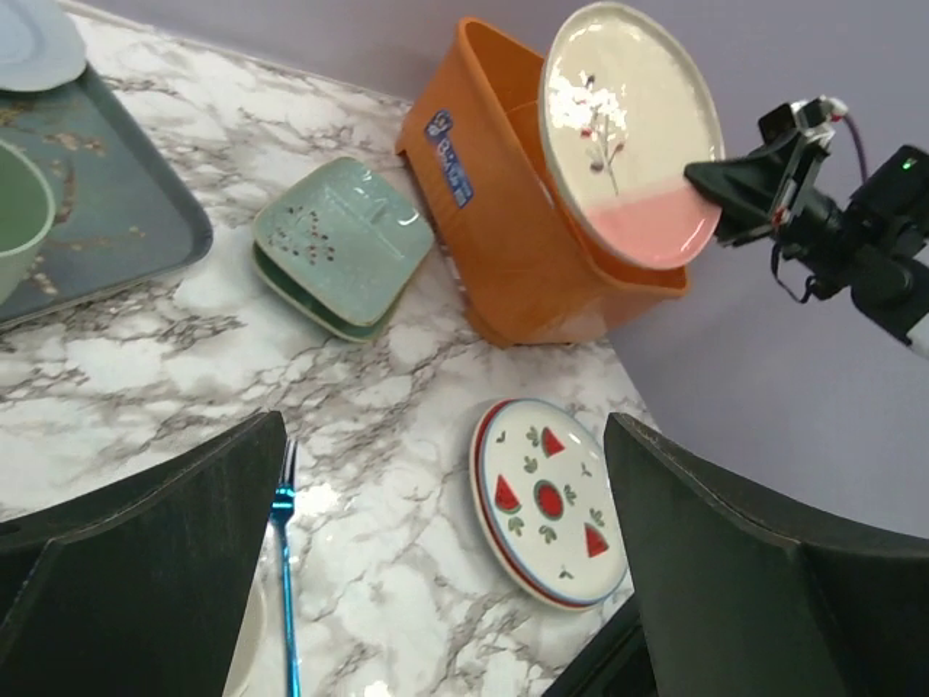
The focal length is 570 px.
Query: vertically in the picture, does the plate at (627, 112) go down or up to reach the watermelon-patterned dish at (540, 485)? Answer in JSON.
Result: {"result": "down"}
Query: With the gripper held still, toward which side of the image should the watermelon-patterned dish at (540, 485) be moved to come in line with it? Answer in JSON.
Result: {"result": "left"}
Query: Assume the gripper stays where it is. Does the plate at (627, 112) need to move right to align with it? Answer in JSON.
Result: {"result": false}
